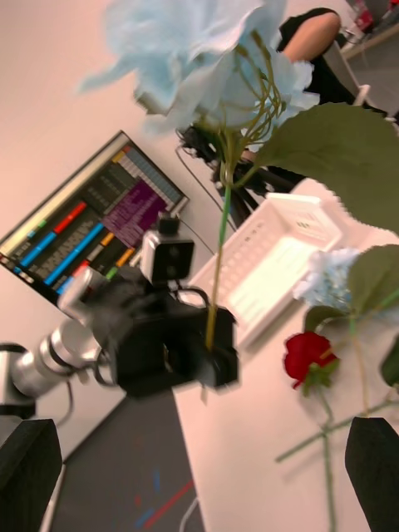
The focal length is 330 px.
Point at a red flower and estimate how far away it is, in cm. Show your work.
Position in the image: (299, 357)
Endpoints: (285, 368), (326, 339)
Size in the image = √((326 − 285)² + (368 − 339)²) = 50 px
Actual size ≈ 7.8 cm
Depth = focal length × actual size / size in the image = 330 × 7.8 / 50 = 51.5 cm
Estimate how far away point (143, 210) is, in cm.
211.2
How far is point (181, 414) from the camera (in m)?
0.720
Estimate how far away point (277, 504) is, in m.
0.427
